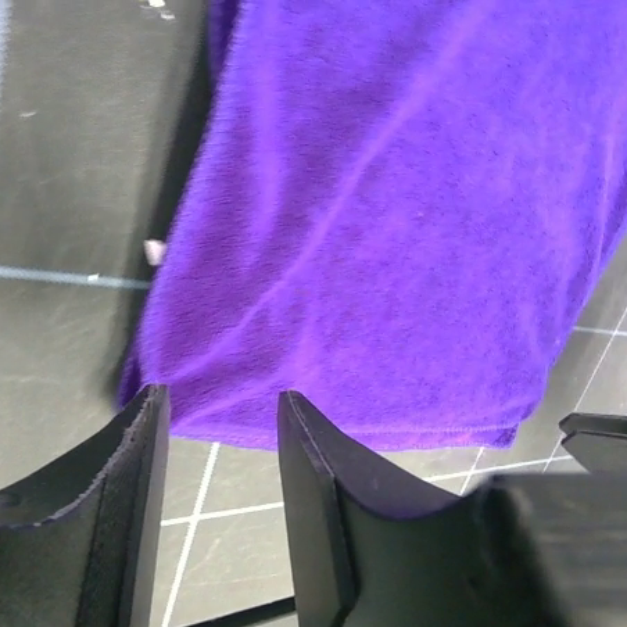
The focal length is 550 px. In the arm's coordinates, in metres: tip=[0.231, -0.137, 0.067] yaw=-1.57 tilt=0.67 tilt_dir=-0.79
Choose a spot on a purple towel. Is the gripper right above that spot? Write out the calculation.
Purple towel: pixel (422, 176)
Where the gripper would land: (152, 337)
Error right in the picture ≈ 0.122 m
Error up in the picture ≈ 0.046 m
Picture right, in the arm's axes = (cos(yaw), sin(yaw)) = (cos(-1.57), sin(-1.57)) = (0.001, -1.000)
Picture up, in the arm's axes = (-sin(yaw), cos(yaw)) = (1.000, 0.001)
Move = error right × picture right + error up × picture up = 0.122 × (0.001, -1.000) + 0.046 × (1.000, 0.001) = (0.046, -0.122) m
Target = tip + move = (0.231, -0.137) + (0.046, -0.122) = (0.277, -0.259) m
Length of the move = √(0.046² + (-0.122)²) = 0.130 m
Lined up (within 0.02 m)? 0.130 ≥ 0.02, so no
